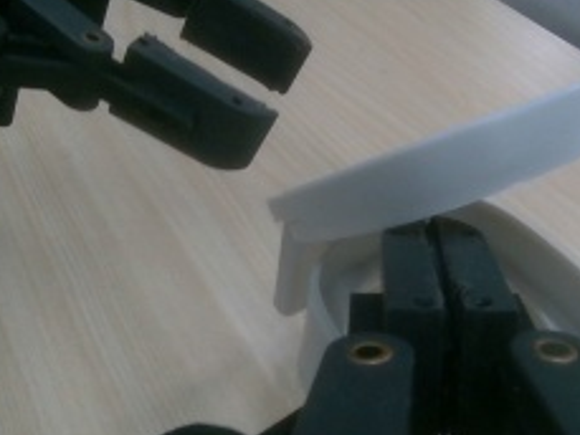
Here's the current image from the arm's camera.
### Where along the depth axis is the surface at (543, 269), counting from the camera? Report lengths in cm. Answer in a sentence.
Relative to the camera, the surface at (543, 269) sits at a depth of 15.4 cm.

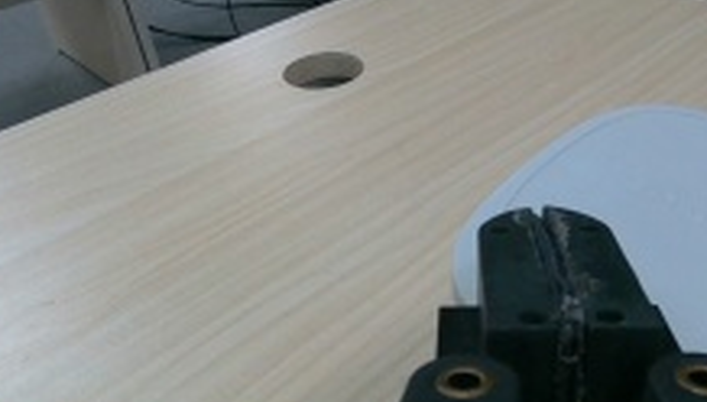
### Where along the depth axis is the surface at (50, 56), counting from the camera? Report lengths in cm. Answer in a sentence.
Relative to the camera, the surface at (50, 56) sits at a depth of 220.5 cm.

